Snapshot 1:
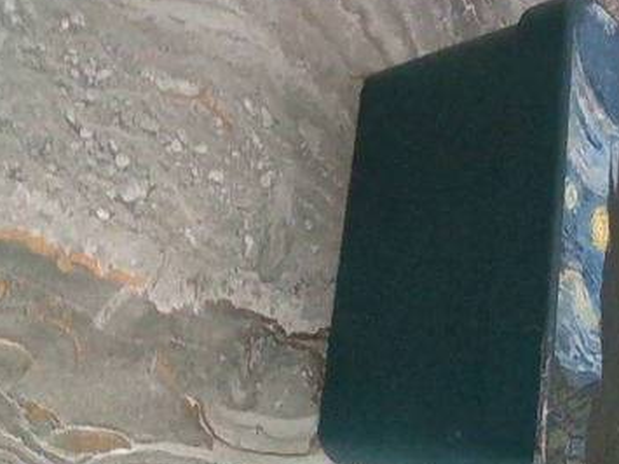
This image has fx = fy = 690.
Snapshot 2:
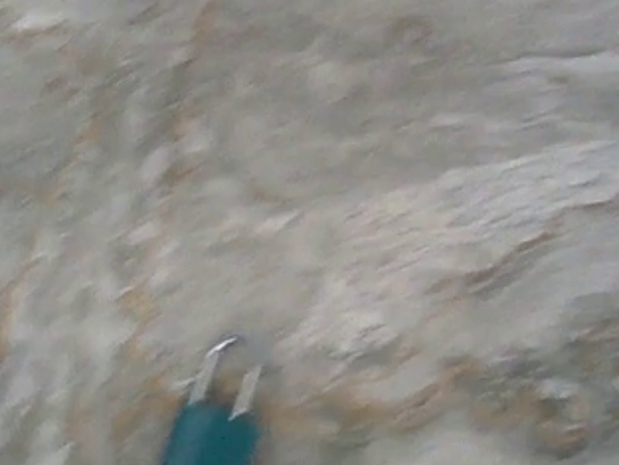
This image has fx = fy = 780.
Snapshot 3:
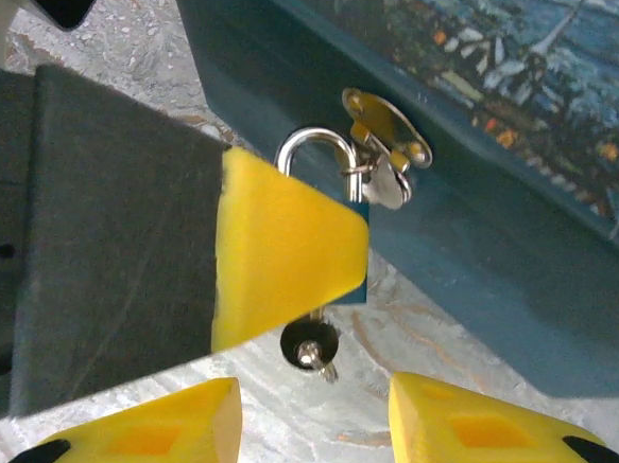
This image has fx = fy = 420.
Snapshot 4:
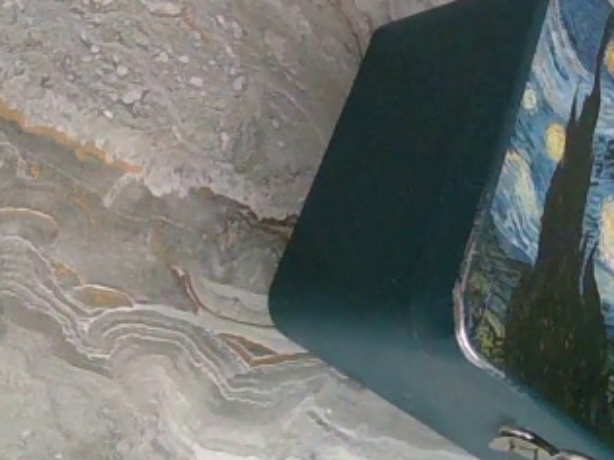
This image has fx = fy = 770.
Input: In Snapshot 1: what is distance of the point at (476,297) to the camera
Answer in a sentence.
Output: The distance between the lens and the point at (476,297) is 155 millimeters.
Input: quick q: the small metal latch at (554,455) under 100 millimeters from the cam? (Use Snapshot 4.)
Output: no
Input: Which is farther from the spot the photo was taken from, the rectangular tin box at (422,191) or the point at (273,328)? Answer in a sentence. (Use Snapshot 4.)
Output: Ranking the rectangular tin box at (422,191) and the point at (273,328) by depth, the farther comes out as the point at (273,328).
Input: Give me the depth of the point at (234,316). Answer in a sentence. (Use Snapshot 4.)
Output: From the lens, the point at (234,316) is about 230 millimeters away.
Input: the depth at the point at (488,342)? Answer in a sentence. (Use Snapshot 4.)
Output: From the lens, the point at (488,342) is about 183 millimeters away.
